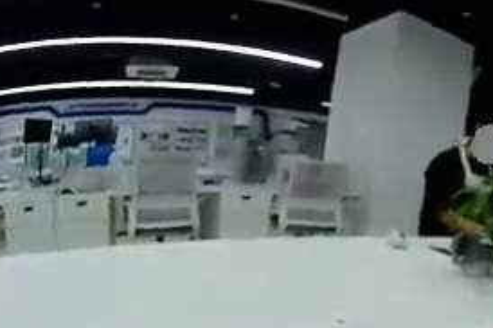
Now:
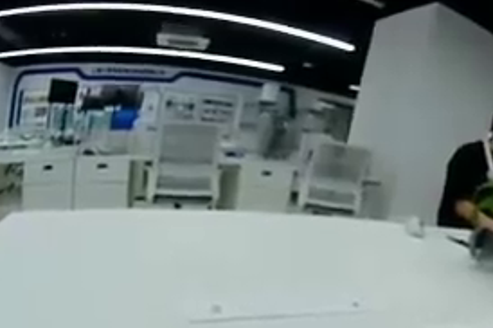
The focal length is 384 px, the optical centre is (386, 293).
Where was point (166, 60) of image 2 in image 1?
[137, 92]
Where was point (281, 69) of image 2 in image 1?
[251, 91]
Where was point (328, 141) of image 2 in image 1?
[304, 160]
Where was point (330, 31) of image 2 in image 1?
[297, 49]
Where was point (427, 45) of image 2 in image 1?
[393, 55]
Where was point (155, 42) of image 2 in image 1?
[125, 74]
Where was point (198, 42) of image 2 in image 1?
[168, 71]
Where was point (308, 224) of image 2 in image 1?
[290, 246]
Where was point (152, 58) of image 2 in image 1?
[123, 91]
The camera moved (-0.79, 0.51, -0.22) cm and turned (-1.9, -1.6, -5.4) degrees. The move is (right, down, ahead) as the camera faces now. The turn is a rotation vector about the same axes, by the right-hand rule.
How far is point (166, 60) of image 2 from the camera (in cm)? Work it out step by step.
Match in image 1: (137, 92)
Lens distortion: too large to triangulate
Depth ≈ 482.3 cm
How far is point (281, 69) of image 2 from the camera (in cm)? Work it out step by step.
Match in image 1: (251, 91)
Lens distortion: too large to triangulate
Depth ≈ 571.8 cm
